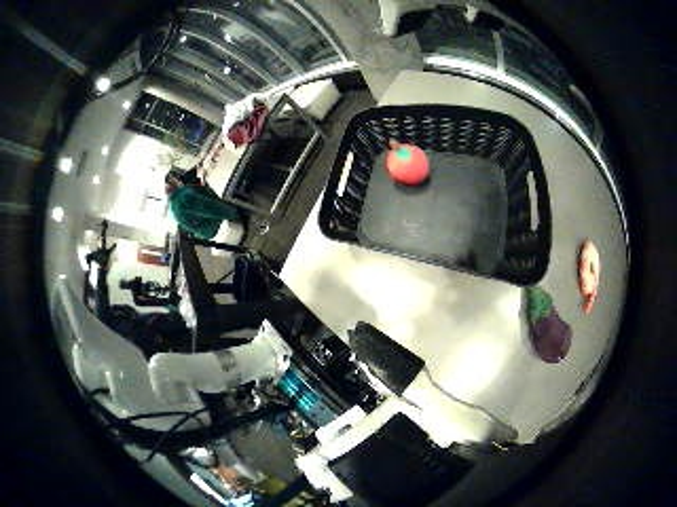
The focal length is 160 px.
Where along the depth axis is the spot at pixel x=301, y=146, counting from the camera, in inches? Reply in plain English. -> The spot at pixel x=301, y=146 sits 62.8 in from the camera.
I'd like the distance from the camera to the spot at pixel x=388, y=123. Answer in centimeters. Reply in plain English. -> The spot at pixel x=388, y=123 is at a depth of 28.6 cm.
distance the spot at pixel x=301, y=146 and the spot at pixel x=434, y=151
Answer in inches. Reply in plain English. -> Measured in 3D, the distance from the spot at pixel x=301, y=146 to the spot at pixel x=434, y=151 is 67.5 in.
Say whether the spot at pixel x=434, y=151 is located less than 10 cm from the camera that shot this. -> no
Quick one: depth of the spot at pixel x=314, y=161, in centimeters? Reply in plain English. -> The estimated depth of the spot at pixel x=314, y=161 from the camera is 149.1 cm.
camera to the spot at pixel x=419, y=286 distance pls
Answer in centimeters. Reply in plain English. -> The spot at pixel x=419, y=286 sits 29.7 cm from the camera.
